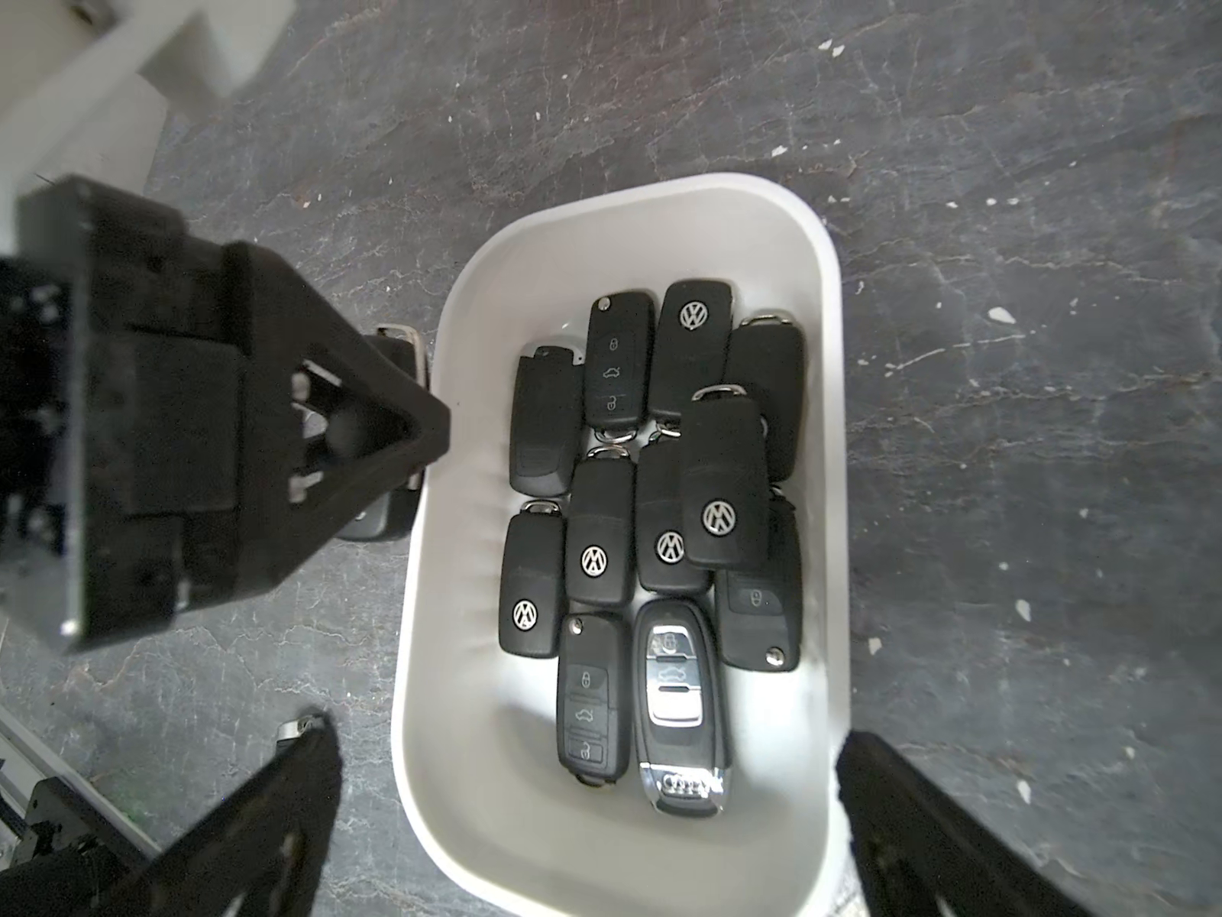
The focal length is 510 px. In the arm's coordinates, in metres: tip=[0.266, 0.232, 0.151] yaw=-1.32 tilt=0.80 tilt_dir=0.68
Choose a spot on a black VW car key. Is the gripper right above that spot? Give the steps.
Black VW car key: pixel (696, 300)
Going straight down, the gripper lands at: (721, 669)
Gap right in the image ~ -0.002 m
Gap up in the image ~ 0.149 m
Image right, in the arm's axes = (cos(yaw), sin(yaw)) = (cos(-1.32), sin(-1.32)) = (0.248, -0.969)
Image up, in the arm's axes = (-sin(yaw), cos(yaw)) = (0.969, 0.248)
Move = gap right * image right + gap up * image up = -0.002 * (0.248, -0.969) + 0.149 * (0.969, 0.248) = (0.144, 0.039) m
Target = tip + move = (0.266, 0.232) + (0.144, 0.039) = (0.410, 0.271) m
Length of the move = sqrt(0.144**2 + 0.039**2) = 0.149 m
Lined up (within 0.02 m)? 0.149 >= 0.02, so no
